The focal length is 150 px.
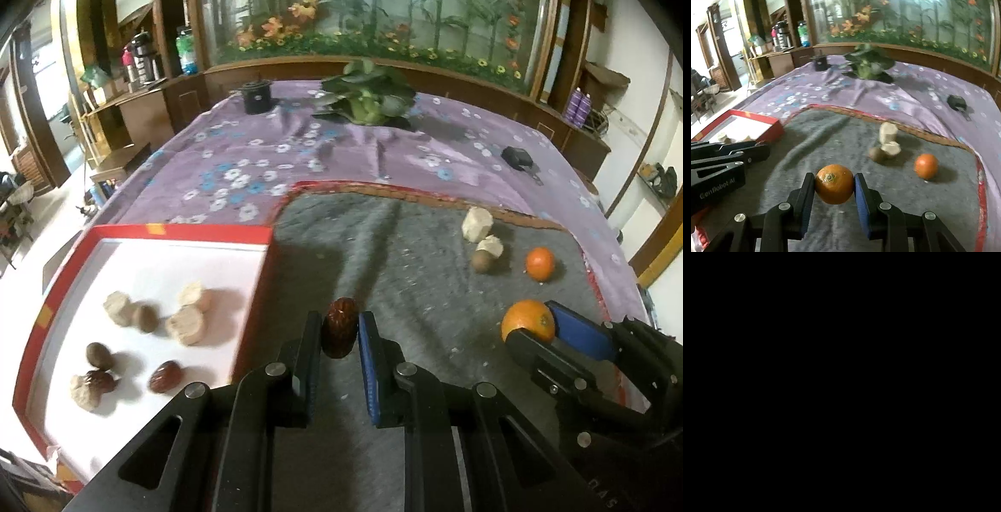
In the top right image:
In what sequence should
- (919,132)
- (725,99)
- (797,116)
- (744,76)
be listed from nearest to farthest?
(919,132), (797,116), (725,99), (744,76)

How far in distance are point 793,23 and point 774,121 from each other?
5.347ft

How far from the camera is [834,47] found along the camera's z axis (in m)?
1.354

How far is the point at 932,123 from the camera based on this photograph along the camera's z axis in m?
0.271

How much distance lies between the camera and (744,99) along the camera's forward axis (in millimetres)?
446

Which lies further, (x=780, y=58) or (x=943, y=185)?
(x=780, y=58)

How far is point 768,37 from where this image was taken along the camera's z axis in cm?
170.2

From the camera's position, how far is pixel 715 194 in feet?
0.191

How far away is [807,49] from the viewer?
1441 mm

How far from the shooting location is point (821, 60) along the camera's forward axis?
1.845 ft

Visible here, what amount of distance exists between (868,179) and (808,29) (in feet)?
5.298

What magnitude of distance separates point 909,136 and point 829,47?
141.1 cm

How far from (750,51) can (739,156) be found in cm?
228.3

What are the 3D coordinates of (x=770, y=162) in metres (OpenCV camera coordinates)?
(-0.124, 0.059, 0.221)

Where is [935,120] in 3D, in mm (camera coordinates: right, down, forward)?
(183, -14, 269)

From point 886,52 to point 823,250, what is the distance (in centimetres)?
47.5

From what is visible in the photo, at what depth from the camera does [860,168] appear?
0.210 meters

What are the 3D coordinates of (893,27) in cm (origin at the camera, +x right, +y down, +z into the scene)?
(43.6, -87.9, 109.2)

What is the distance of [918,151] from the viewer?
225mm

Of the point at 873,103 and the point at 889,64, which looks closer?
the point at 873,103

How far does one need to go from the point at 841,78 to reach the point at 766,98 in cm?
26.1

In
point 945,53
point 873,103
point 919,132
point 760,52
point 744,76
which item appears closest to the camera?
point 919,132

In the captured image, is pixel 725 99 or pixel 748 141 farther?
pixel 725 99
